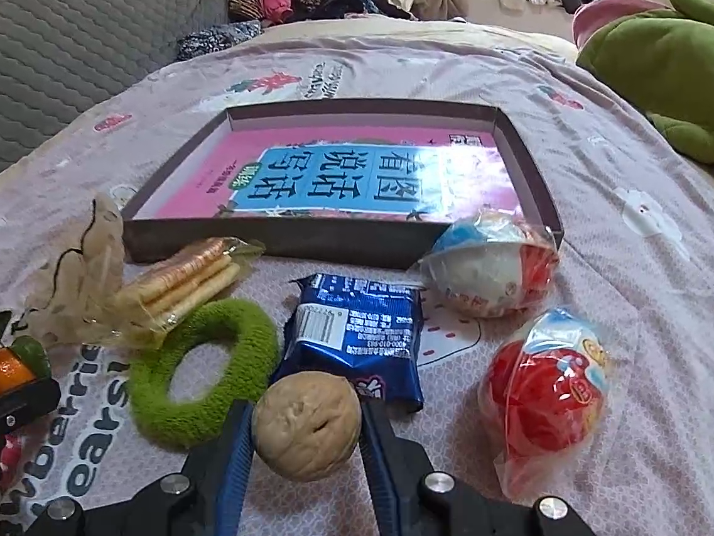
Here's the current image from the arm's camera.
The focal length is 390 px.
Seen from the camera, the blue snack packet @ (355, 328) lies at a depth of 6.2 in.
The brown walnut-like ball @ (306, 420) is roughly 1.2 in across.
